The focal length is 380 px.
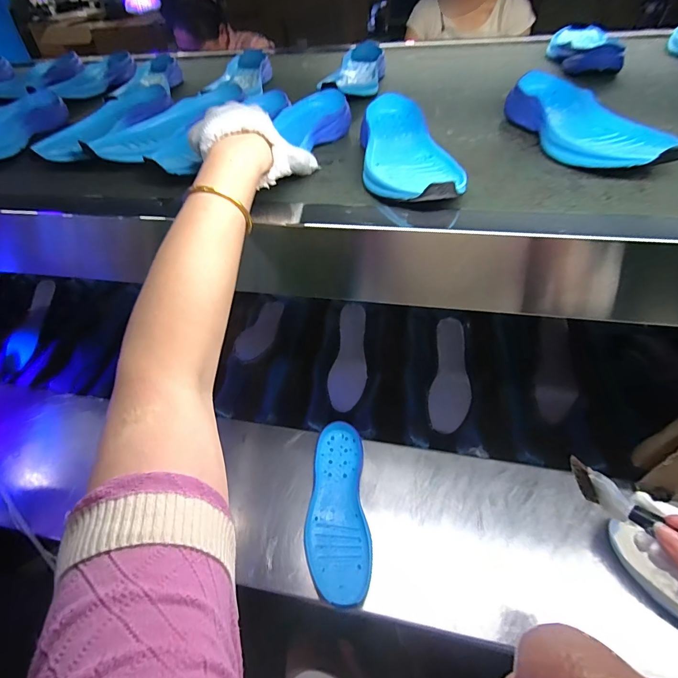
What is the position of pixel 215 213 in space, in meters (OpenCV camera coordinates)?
(-0.096, -0.097, 0.281)

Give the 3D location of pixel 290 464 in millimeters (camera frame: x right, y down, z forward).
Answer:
(-85, 208, 652)

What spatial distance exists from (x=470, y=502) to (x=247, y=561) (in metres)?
0.341

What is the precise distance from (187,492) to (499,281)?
2.303ft

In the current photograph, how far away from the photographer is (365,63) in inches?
27.01

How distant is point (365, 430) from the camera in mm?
735

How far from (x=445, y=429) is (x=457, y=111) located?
0.541 meters

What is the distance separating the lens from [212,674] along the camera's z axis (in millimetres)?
152

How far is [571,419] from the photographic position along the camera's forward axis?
2.492ft

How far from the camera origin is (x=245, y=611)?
68.6cm

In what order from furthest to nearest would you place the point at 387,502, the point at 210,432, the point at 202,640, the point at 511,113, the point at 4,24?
the point at 4,24
the point at 387,502
the point at 511,113
the point at 210,432
the point at 202,640

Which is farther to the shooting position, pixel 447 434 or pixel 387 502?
pixel 447 434

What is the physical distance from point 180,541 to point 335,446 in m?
0.481

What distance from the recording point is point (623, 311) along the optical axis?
855mm

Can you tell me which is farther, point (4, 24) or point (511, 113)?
point (4, 24)

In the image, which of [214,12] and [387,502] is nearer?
[387,502]

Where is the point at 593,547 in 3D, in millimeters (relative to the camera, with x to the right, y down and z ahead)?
(350, 289, 589)

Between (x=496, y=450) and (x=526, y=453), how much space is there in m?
0.047

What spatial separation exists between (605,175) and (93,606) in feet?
1.762

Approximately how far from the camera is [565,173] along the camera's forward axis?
1.410 feet

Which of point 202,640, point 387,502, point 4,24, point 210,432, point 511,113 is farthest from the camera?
point 4,24

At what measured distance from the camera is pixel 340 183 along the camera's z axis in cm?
43.1

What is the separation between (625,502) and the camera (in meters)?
0.380
